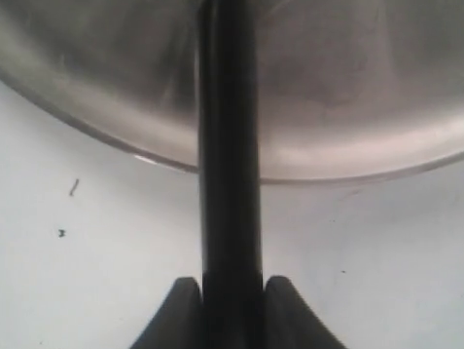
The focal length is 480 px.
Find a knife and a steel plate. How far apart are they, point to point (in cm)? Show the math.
Knife: at (230, 165), depth: about 11.2 cm
Steel plate: at (349, 96), depth: about 15.4 cm
Difference across the image: about 4.6 cm
Depth difference = 15.4 - 11.2 = 4.2 cm
Distance = sqrt(difference across the image^2 + depth difference^2) = sqrt(4.6^2 + 4.2^2) = 6.2 cm
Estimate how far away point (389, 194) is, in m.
0.170
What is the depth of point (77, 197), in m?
0.168
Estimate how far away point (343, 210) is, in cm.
17.2
